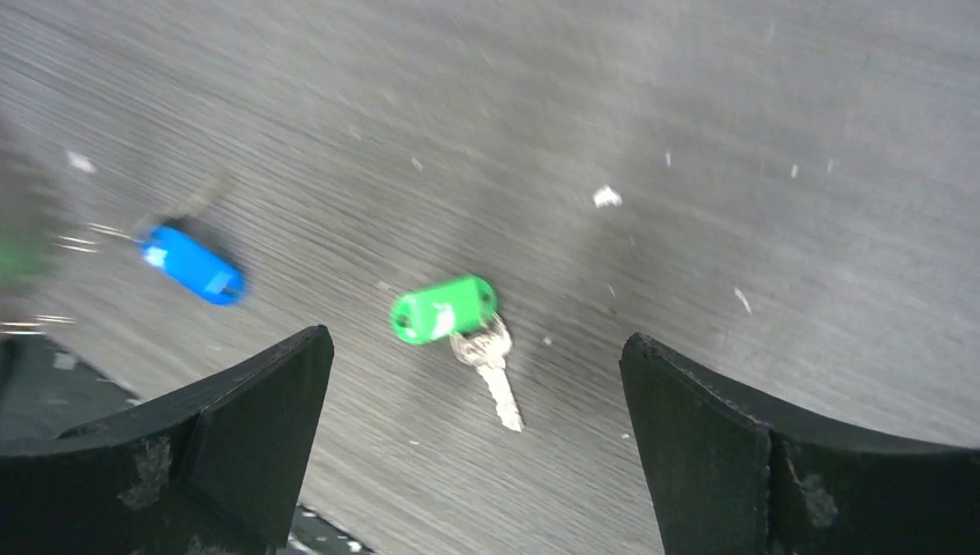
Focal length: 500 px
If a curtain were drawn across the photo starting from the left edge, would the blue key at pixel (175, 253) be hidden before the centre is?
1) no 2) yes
2

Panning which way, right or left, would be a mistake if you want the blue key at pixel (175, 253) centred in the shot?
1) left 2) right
2

